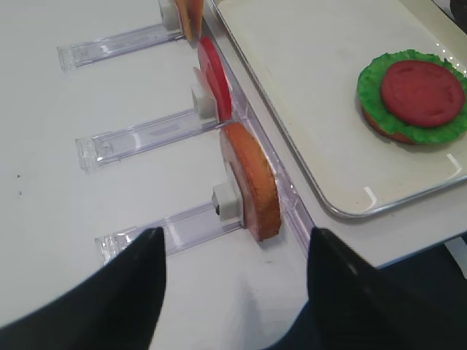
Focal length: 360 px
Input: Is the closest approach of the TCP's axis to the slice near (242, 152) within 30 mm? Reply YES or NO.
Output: YES
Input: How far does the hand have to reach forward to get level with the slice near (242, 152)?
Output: 135 mm
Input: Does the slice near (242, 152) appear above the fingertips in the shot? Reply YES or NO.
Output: YES
